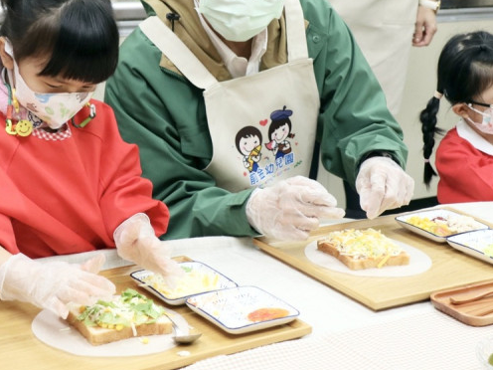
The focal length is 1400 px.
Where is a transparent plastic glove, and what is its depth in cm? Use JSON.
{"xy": [53, 282], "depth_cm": 166.9}
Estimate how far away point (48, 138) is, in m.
1.92
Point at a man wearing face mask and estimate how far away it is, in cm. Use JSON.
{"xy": [248, 79], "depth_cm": 219.9}
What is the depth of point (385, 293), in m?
1.83
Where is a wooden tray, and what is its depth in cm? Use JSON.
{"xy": [411, 285], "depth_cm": 186.8}
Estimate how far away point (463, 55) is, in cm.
245.2
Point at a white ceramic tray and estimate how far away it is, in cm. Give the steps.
Pixel: (243, 308)
Endpoints: (187, 304), (299, 313)
Apparent span = √((299 - 187)² + (313 - 304)²) = 112 px
True span ≈ 14.0 cm
Distance = focal length × true span / apparent span = 1400 × 14.0 / 112 = 175.0 cm
